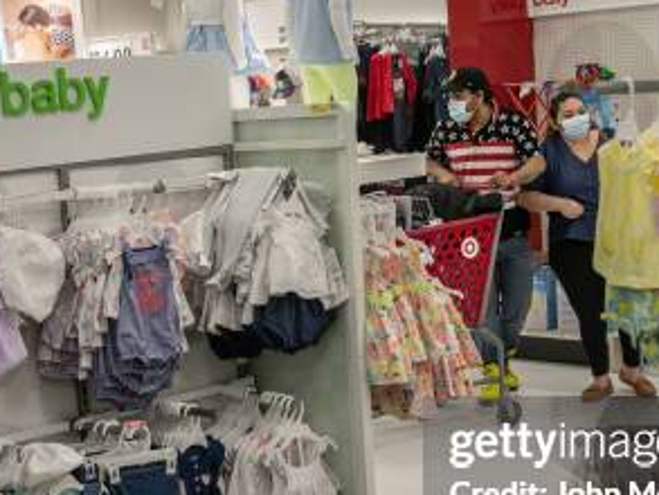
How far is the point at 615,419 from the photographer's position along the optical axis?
103 inches

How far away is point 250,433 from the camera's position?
4.22 meters

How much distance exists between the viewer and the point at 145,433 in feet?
13.1

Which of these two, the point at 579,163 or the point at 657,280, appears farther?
the point at 579,163

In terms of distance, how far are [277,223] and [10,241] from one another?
0.83 m

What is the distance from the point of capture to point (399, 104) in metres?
9.34

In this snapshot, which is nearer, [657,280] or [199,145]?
[657,280]

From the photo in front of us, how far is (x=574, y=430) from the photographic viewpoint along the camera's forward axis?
106 inches

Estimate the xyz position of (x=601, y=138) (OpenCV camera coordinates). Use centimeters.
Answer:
(146, -58, 685)

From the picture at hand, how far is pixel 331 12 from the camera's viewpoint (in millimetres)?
5267

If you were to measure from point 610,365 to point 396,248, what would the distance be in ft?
9.83

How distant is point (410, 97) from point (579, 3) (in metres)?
1.51

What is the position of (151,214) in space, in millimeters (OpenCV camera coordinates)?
(-578, -106, 4111)

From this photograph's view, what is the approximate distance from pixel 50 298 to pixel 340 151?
3.48 feet

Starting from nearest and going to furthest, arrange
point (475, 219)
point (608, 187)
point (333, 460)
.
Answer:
point (608, 187) → point (333, 460) → point (475, 219)

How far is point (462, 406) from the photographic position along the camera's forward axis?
6.65 m

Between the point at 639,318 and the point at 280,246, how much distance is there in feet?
4.31

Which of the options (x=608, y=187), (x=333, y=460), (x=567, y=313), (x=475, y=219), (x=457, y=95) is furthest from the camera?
(x=567, y=313)

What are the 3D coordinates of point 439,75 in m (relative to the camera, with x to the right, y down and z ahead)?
(0.81, -1.26, 9.38)

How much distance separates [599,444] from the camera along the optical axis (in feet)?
8.52

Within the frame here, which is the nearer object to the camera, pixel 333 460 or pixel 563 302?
pixel 333 460

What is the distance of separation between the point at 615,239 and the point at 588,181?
11.2ft

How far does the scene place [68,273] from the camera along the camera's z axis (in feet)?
12.7
